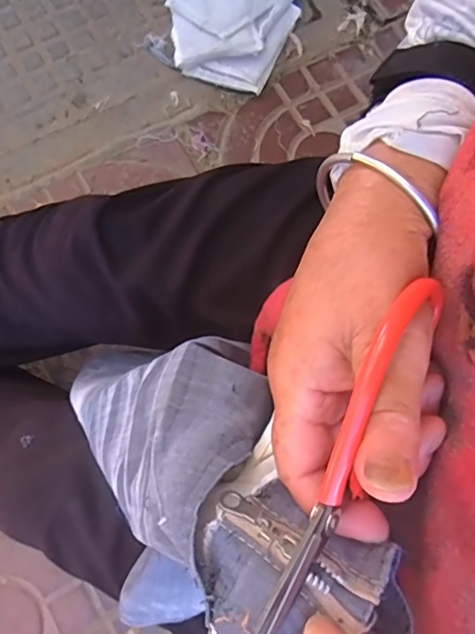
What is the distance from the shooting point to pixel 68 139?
2.260ft

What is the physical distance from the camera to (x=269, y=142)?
0.682m

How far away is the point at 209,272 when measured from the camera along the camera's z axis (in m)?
0.351

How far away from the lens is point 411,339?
0.172m

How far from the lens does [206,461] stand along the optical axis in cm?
21.2

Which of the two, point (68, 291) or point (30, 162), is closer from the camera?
point (68, 291)

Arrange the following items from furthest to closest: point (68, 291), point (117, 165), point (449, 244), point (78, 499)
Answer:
point (117, 165) → point (68, 291) → point (78, 499) → point (449, 244)

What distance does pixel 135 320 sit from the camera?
0.369 meters

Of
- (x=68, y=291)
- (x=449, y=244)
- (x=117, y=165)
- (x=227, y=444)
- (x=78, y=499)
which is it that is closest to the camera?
(x=449, y=244)

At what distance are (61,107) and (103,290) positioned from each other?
456 millimetres

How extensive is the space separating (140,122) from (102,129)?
0.053 meters

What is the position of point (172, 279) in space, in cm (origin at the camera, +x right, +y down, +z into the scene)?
(-4.5, -2.6, 35.0)

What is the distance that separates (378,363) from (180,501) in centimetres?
8.9

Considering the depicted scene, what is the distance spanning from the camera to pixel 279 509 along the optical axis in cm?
19.4

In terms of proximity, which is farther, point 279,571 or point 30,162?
point 30,162

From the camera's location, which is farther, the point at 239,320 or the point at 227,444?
the point at 239,320

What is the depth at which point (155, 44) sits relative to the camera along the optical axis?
2.332 feet

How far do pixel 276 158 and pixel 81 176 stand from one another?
0.255 meters

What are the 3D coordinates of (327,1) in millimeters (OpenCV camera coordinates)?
(127, -446, 728)

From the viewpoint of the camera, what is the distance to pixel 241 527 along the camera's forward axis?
0.184 metres

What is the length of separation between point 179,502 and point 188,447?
0.028m

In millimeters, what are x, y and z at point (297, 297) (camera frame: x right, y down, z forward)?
(22, -7, 189)

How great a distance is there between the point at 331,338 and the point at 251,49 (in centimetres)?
61.2
